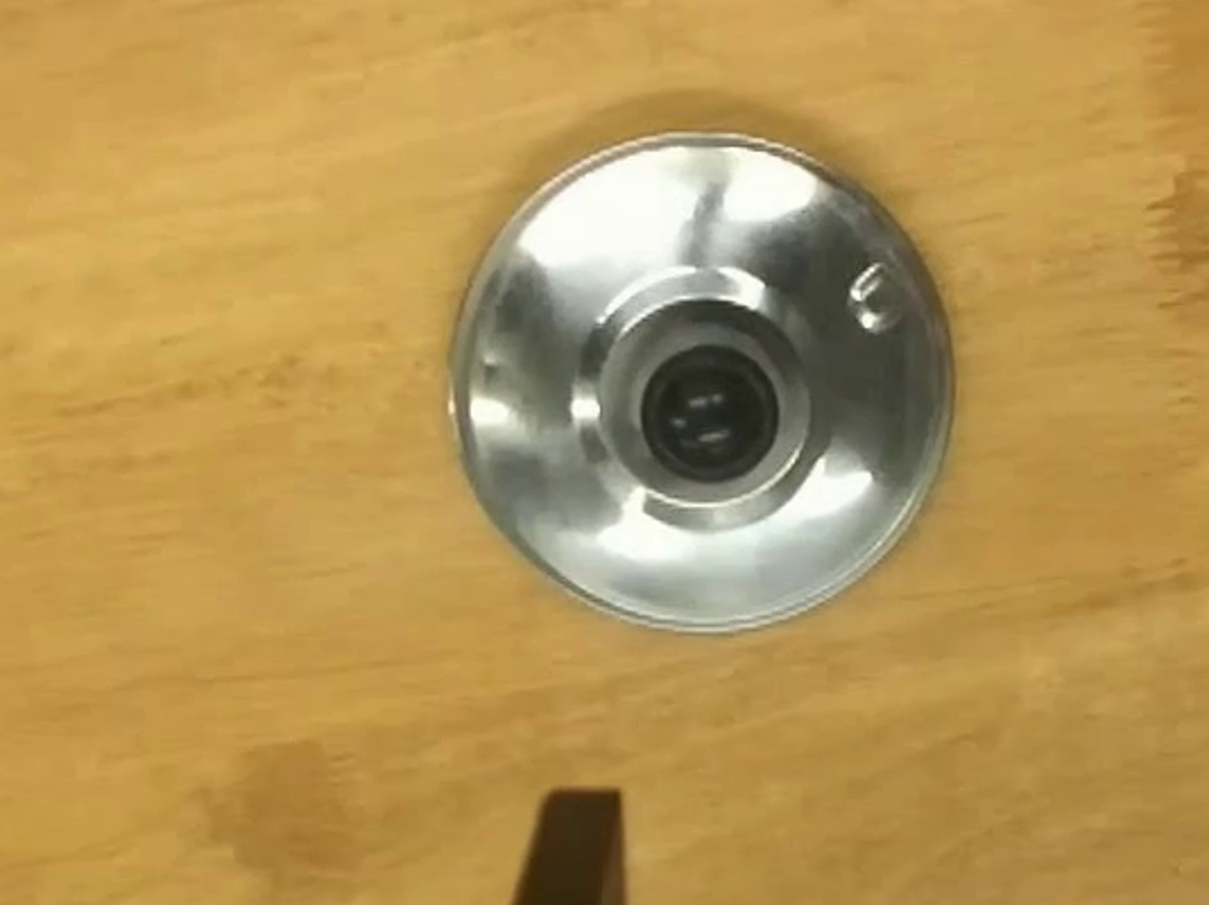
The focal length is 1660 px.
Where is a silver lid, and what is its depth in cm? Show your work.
Pixel: (700, 338)
Edges: (453, 382), (949, 382)
Span in the image = 949 − 453 = 496 px
Real span ≈ 9.2 cm
Distance = focal length × real span ÷ span in the image = 1660 × 9.2 ÷ 496 = 30.8 cm
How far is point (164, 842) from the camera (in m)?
0.35
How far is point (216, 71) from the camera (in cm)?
29.3
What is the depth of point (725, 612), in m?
0.33
